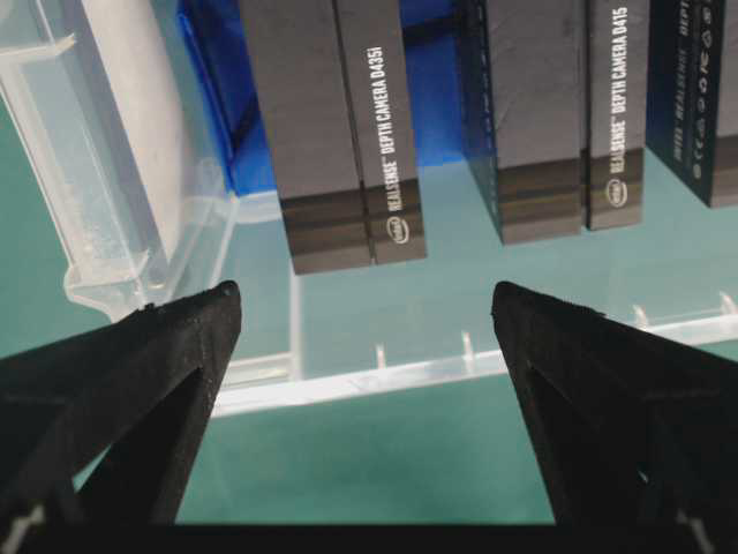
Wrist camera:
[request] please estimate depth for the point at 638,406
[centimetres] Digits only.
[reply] 9.3
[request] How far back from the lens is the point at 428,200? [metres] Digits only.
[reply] 0.351
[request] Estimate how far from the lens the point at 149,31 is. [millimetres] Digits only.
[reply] 272
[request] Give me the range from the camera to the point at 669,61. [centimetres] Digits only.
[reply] 28.9
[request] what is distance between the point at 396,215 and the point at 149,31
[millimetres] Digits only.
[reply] 114
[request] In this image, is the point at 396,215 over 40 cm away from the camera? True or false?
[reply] false
